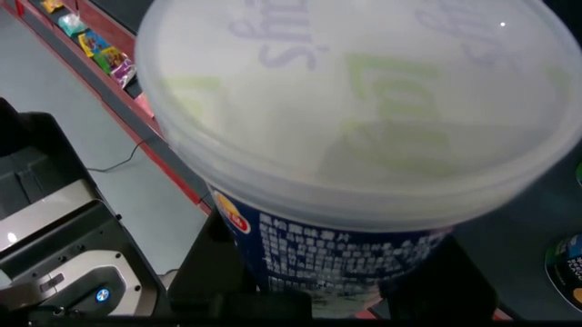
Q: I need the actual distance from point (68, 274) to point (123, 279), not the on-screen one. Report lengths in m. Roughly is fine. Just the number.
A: 0.08
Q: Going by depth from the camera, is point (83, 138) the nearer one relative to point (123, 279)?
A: nope
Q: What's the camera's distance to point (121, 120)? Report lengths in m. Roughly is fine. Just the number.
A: 1.51
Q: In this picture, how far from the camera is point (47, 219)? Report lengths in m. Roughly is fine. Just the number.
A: 0.44
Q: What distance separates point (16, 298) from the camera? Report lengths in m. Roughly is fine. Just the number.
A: 0.39
